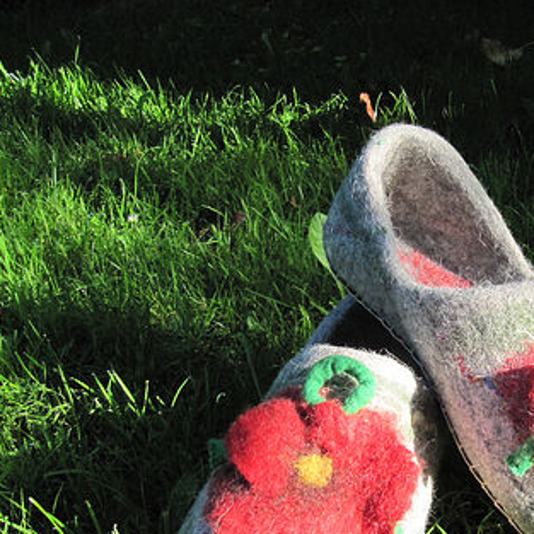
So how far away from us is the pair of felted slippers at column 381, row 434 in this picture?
47.4 centimeters.
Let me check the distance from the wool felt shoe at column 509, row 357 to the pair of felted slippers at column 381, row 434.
7.1 centimeters.
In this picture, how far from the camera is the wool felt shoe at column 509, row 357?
50.1 centimeters.
